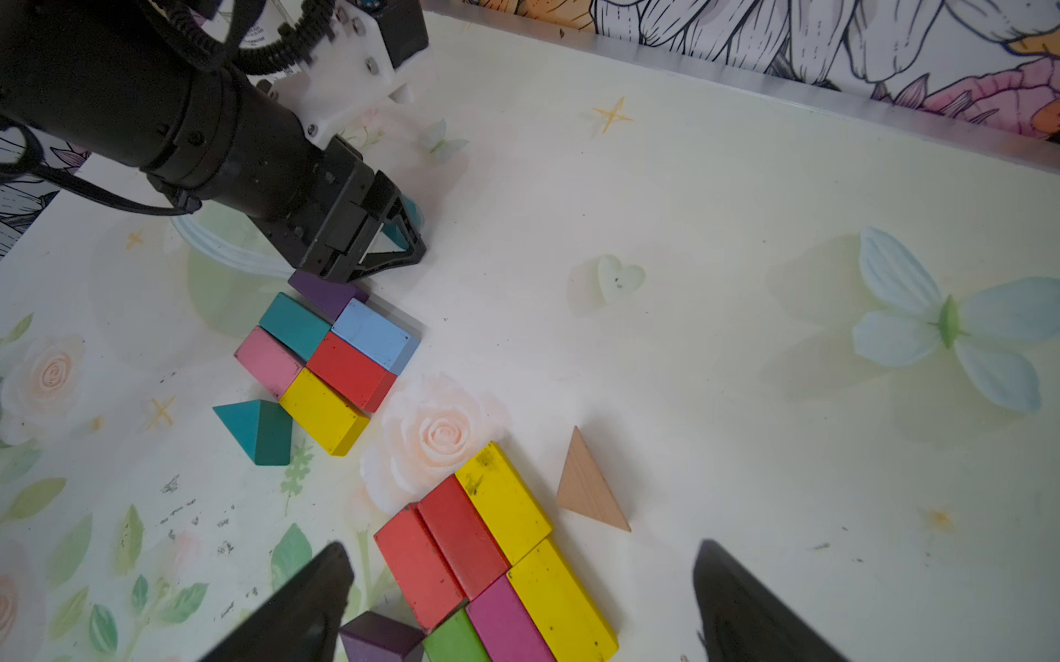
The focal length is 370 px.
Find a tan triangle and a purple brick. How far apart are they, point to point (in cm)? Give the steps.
Tan triangle: pixel (583, 495), depth: about 19.8 cm
Purple brick: pixel (329, 295), depth: about 27.9 cm
Difference in the image plane: about 20.9 cm
Depth difference = 27.9 - 19.8 = 8.1 cm
Distance = sqrt(difference in the image plane^2 + depth difference^2) = sqrt(20.9^2 + 8.1^2) = 22.4 cm
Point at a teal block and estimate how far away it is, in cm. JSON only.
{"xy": [255, 421], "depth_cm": 24.8}
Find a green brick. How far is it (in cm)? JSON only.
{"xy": [458, 628], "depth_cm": 20.3}
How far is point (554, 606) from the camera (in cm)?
19.8
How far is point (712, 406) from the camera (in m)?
0.224
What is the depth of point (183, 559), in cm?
26.0
